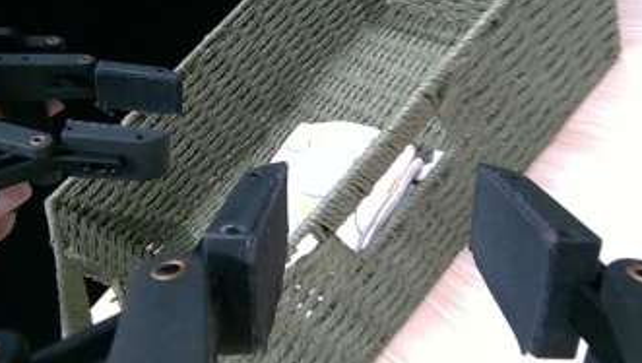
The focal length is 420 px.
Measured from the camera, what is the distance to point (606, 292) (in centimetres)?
6.5

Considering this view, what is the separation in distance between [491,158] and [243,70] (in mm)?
263

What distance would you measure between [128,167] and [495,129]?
0.649 ft

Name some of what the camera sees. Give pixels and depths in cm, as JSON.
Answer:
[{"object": "basket", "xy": [365, 57], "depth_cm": 44.7}, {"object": "cloth", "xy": [324, 148], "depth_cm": 35.5}]

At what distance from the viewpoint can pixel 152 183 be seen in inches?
16.38

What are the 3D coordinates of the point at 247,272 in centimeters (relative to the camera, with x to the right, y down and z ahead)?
(-1.3, 1.6, 7.4)

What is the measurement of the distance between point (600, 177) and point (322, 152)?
7.92 inches

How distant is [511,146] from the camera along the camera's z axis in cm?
25.8

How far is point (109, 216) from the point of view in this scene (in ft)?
1.334

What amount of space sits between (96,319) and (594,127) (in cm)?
48.6

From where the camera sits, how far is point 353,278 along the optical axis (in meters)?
0.229

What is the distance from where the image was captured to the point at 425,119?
0.209 metres

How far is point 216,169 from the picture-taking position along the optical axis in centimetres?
44.7

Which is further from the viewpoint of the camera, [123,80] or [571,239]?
[123,80]

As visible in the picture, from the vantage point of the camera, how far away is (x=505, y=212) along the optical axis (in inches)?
3.36

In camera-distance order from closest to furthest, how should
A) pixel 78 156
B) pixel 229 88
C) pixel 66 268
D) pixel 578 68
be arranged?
pixel 78 156 → pixel 578 68 → pixel 66 268 → pixel 229 88

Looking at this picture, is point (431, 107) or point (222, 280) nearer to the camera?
point (222, 280)

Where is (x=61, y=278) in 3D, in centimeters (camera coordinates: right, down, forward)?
(-17.7, 6.6, 29.8)
